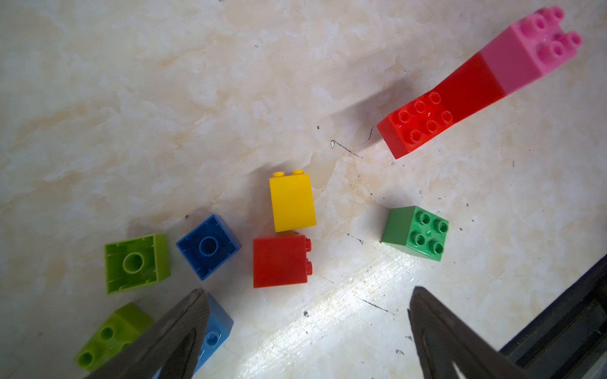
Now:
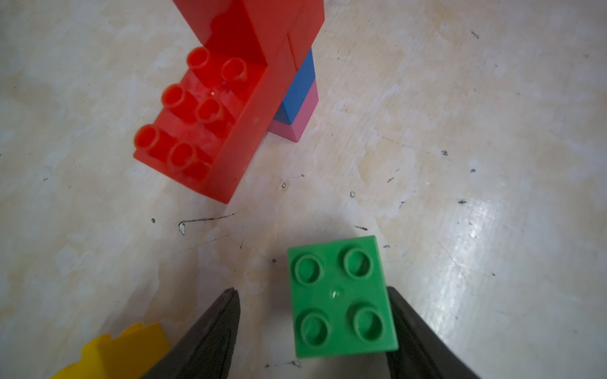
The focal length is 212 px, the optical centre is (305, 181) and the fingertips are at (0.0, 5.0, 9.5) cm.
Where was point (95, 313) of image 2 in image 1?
[268, 151]
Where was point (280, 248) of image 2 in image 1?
[377, 191]
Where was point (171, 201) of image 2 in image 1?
[332, 124]
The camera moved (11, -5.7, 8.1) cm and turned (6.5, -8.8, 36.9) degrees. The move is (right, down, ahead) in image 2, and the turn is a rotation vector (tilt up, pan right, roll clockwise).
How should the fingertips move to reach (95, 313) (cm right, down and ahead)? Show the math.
Match in image 1: (268, 151)
Lens distortion: small
With the camera's turn undone = (268, 151) rotated by (-6.5, 8.8, -36.9) degrees = (296, 192)
Parallax in x = 296 - 95 = 201 px
Pixels from centre = 296 - 305 = -9 px
Depth = (focal length * move right - pixels from centre * move ahead) / parallax = (212 * 11 - (-9) * 8.1) / 201 = (2332 - (-72.9)) / 201 = 2404.9 / 201 = 12.0 cm
Right of the camera ≈ -11.9 cm
Down from the camera ≈ 7.0 cm
From the fingertips = (right, down, depth) - fingertips = (-11.9, 7.0, 12.0) - (0.0, 5.0, 9.5) = (-11.9, 2.0, 2.5) cm
Between the fingers? no
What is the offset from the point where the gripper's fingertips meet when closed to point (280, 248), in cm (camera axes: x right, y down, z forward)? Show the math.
Match in image 1: (377, 191)
Lens distortion: small
With the camera's turn undone = (377, 191) rotated by (-6.5, 8.8, -36.9) degrees = (412, 156)
Parallax in x = 412 - 280 = 132 px
Pixels from centre = 412 - 305 = 107 px
Depth = (focal length * move right - pixels from centre * move ahead) / parallax = (212 * 11 - 107 * 8.1) / 132 = (2332 - 866.7) / 132 = 1465.3 / 132 = 11.1 cm
Right of the camera ≈ -1.3 cm
Down from the camera ≈ 3.3 cm
From the fingertips = (right, down, depth) - fingertips = (-1.3, 3.3, 11.1) - (0.0, 5.0, 9.5) = (-1.3, -1.7, 1.6) cm
Between the fingers? no
